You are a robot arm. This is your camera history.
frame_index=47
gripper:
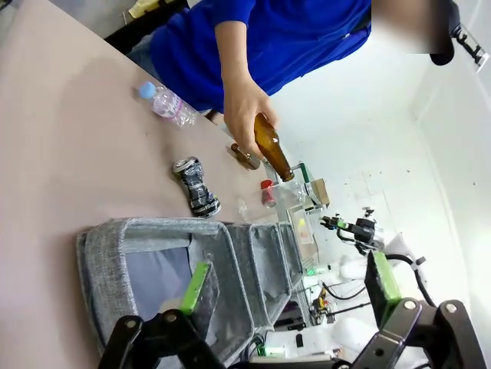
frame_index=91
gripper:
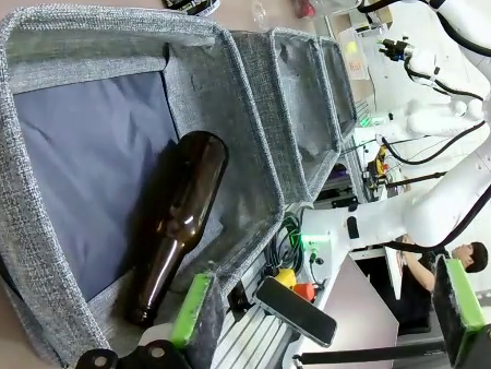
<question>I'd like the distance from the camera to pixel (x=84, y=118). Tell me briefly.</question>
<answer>Approximately 30.2 centimeters.</answer>
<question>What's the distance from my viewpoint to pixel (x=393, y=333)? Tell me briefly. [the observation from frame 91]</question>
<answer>It's about 136.1 centimeters away.</answer>
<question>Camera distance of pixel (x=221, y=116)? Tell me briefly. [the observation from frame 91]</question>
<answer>I'd estimate 43.4 centimeters.</answer>
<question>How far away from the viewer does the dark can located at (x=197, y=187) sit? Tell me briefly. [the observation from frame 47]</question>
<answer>55.7 centimeters or so.</answer>
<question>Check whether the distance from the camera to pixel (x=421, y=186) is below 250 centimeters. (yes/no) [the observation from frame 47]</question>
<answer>no</answer>
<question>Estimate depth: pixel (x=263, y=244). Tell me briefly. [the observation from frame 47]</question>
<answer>Roughly 82.4 centimeters.</answer>
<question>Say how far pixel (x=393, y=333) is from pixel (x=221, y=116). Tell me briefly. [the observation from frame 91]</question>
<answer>They're about 127.1 centimeters apart.</answer>
